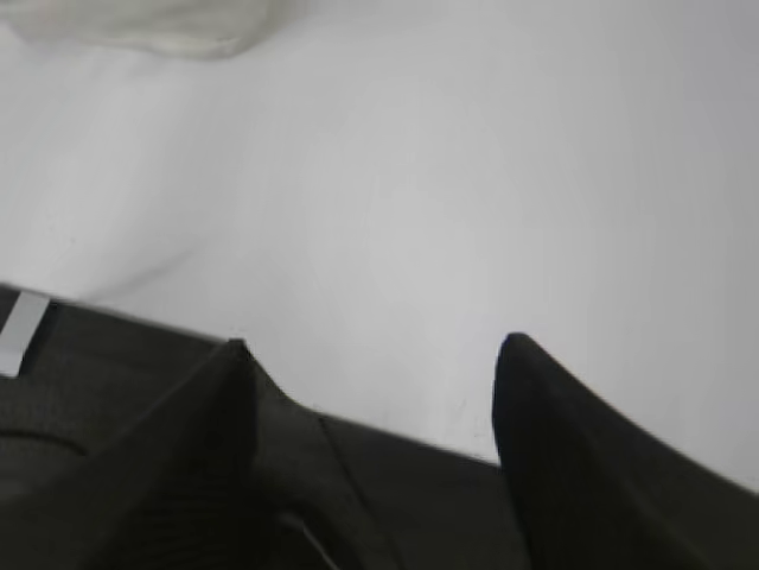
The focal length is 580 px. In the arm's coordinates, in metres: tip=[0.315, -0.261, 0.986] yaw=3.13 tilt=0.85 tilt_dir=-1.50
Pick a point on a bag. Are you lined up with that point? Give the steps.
Bag: pixel (155, 26)
Going straight down, the gripper lands at: (405, 466)
Gap right in the image ≈ -0.151 m
Gap up in the image ≈ 0.267 m
Image right, in the arm's axes = (cos(yaw), sin(yaw)) = (cos(3.13), sin(3.13)) = (-1.000, 0.012)
Image up, in the arm's axes = (-sin(yaw), cos(yaw)) = (-0.012, -1.000)
Move = gap right × image right + gap up × image up = -0.151 × (-1.000, 0.012) + 0.267 × (-0.012, -1.000) = (0.148, -0.269) m
New position = tip + move = (0.315, -0.261) + (0.148, -0.269) = (0.463, -0.530) m
Length of the move = √(0.148² + (-0.269)²) = 0.307 m
Lined up (within 0.02 m)? 0.307 ≥ 0.02, so no
